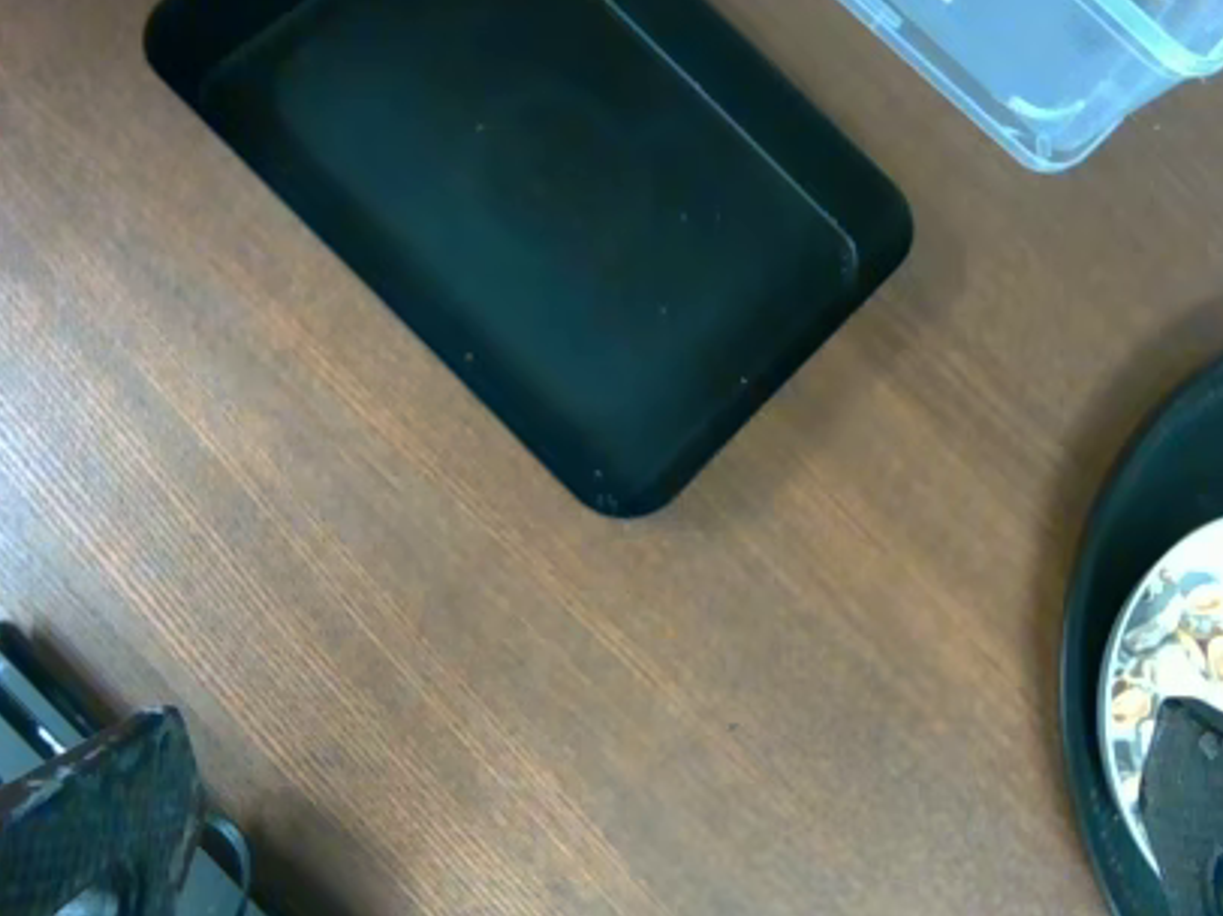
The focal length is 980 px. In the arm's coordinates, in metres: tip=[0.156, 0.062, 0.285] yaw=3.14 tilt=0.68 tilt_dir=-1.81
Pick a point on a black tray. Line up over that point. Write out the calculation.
Black tray: at (528, 134)
Going straight down, the gripper lands at: (531, 650)
Offset right in the picture ~ -0.009 m
Offset up in the picture ~ 0.216 m
Picture right, in the arm's axes = (cos(yaw), sin(yaw)) = (cos(3.14), sin(3.14)) = (-1.000, 0.002)
Picture up, in the arm's axes = (-sin(yaw), cos(yaw)) = (-0.002, -1.000)
Move = offset right * picture right + offset up * picture up = -0.009 * (-1.000, 0.002) + 0.216 * (-0.002, -1.000) = (0.009, -0.216) m
Goal = tip + move = (0.156, 0.062) + (0.009, -0.216) = (0.165, -0.154) m
Length of the move = sqrt(0.009**2 + (-0.216)**2) = 0.216 m
Lined up already (within 0.02 m)? 0.216 >= 0.02, so no
